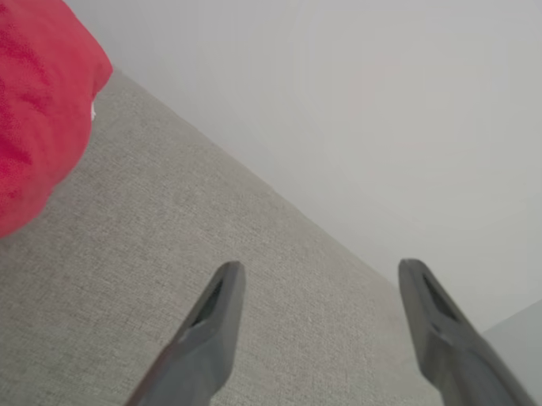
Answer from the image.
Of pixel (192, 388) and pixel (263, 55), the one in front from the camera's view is pixel (192, 388).
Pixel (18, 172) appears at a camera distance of 15.4cm.
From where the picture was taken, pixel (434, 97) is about 53.4cm away.
